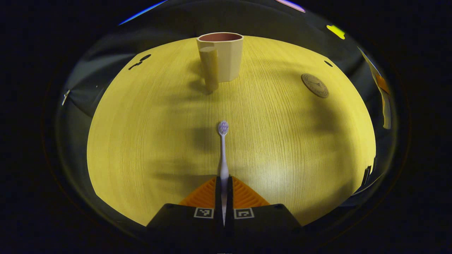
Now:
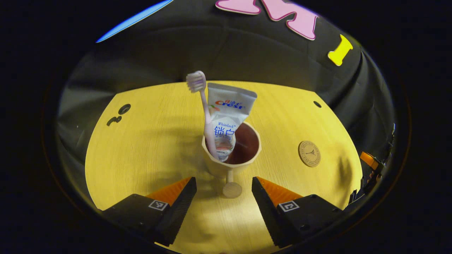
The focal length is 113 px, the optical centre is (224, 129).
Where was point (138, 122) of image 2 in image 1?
[158, 61]
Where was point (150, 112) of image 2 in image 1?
[169, 54]
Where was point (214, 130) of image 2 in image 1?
moved
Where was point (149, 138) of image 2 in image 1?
[165, 67]
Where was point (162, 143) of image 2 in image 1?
[175, 67]
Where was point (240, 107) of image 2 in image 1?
moved
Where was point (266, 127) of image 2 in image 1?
[268, 60]
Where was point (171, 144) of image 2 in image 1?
[182, 66]
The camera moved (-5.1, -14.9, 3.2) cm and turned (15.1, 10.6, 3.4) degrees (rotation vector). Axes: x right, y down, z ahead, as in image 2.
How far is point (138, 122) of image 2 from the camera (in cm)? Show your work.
In image 1: (158, 61)
Lens distortion: too large to triangulate
Depth by eye ≈ 23.9 cm
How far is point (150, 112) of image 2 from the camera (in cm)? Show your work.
In image 1: (169, 54)
Lens distortion: too large to triangulate
Depth by eye ≈ 26.7 cm
